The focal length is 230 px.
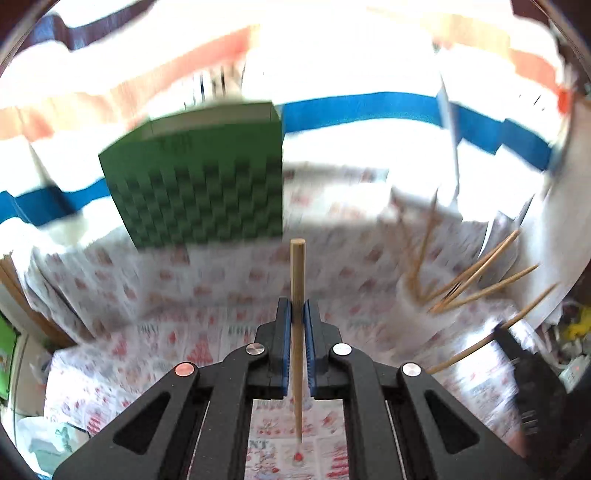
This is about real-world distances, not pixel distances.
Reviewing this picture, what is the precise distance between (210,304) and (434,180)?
16.93 inches

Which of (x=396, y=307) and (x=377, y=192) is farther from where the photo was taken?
(x=377, y=192)

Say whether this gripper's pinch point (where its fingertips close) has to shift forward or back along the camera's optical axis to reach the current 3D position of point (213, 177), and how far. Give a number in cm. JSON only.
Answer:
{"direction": "forward", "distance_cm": 5.0}

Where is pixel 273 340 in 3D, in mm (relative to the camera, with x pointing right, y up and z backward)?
(-8, -37, -84)

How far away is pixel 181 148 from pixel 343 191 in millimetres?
232

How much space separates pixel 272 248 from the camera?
0.278 metres

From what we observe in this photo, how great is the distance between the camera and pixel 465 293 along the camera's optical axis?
351 mm

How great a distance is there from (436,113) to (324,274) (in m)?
0.307

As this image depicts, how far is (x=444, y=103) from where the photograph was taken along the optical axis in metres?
0.204

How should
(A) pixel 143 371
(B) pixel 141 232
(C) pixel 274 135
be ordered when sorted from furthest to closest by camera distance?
(A) pixel 143 371 > (B) pixel 141 232 > (C) pixel 274 135

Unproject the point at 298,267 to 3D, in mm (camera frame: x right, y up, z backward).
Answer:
(2, -10, -103)

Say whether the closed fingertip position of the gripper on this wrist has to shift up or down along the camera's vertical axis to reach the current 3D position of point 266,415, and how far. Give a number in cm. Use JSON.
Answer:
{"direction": "down", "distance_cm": 17.0}

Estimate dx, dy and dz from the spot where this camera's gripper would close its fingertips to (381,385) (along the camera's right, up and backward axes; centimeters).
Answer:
(2.9, -1.1, 6.9)

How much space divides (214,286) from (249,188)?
17.6cm

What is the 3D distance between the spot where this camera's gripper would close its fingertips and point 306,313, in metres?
0.025

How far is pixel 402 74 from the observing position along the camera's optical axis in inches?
8.92

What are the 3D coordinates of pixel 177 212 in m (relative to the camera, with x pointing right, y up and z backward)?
(-0.113, 0.033, -0.197)

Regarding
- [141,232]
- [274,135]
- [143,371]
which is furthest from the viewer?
[143,371]

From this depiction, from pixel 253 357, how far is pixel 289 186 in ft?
0.943

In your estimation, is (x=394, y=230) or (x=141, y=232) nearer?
(x=141, y=232)

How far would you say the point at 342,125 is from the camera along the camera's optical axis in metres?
0.297

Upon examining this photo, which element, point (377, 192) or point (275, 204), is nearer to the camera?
point (275, 204)

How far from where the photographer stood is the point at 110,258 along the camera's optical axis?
0.247m

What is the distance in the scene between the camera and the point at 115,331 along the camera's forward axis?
31.4 cm

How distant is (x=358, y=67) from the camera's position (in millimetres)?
232

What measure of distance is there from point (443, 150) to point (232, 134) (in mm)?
315

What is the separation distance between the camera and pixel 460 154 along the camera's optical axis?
0.242 metres
